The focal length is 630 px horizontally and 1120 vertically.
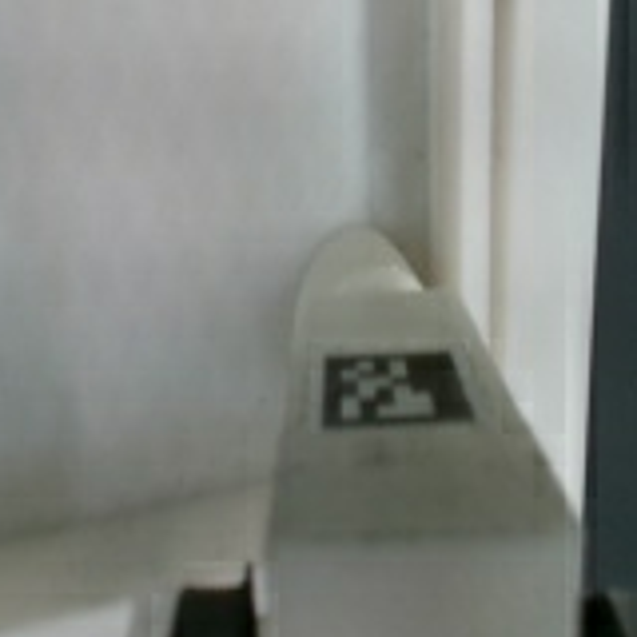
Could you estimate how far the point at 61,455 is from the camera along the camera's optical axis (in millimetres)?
154

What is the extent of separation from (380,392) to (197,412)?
8.5cm

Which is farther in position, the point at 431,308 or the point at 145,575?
the point at 145,575

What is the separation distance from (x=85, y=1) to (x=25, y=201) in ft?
0.094

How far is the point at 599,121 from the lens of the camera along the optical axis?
5.11 inches

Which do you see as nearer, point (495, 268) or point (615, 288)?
point (495, 268)

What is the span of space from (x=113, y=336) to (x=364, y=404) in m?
0.090

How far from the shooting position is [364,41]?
0.148 meters

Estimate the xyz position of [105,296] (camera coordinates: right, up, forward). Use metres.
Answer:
(-0.050, 0.003, 0.150)

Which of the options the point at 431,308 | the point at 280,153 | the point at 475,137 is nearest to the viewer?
the point at 431,308

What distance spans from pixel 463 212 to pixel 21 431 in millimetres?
106

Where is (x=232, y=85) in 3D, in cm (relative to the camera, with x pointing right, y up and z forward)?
(-2.0, 3.0, 14.6)

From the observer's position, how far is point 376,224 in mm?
155

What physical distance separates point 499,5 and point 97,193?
9.2cm

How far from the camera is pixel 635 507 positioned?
0.181 metres

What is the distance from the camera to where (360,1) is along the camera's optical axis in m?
0.147

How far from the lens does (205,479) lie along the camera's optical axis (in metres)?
0.160

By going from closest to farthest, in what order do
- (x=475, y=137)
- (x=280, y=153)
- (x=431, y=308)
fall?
(x=431, y=308) → (x=475, y=137) → (x=280, y=153)

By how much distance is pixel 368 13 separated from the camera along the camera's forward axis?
147 mm

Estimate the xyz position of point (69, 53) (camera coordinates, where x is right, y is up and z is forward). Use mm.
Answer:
(-55, 33, 141)

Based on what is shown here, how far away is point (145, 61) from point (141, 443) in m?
0.052

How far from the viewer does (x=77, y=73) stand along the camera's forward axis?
0.466 feet

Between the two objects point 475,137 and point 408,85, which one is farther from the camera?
point 408,85
